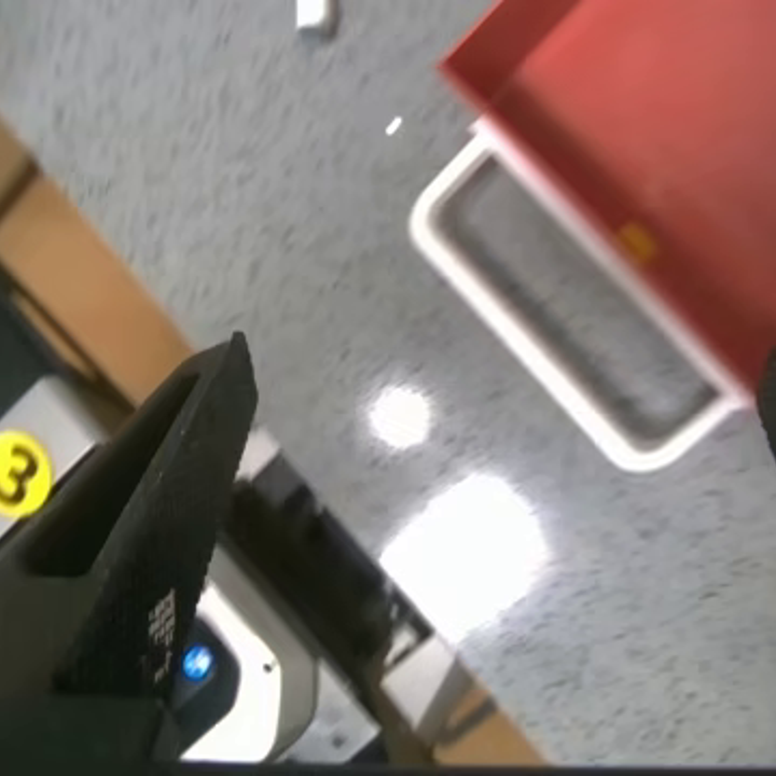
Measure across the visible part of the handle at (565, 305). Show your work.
Real size ≈ 14.9 cm
Edges: (443, 173), (694, 443)
Size in the image = √((694 - 443)² + (443 - 173)²) = 369 px
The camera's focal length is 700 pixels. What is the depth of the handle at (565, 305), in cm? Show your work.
Distance = focal length × real size / size in the image = 700 × 14.9 / 369 = 28.3 cm
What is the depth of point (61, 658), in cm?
7.0
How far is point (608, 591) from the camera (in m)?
0.321
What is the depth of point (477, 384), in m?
0.326
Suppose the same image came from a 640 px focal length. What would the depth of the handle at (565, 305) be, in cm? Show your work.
Distance = focal length × real size / size in the image = 640 × 14.9 / 369 = 25.8 cm
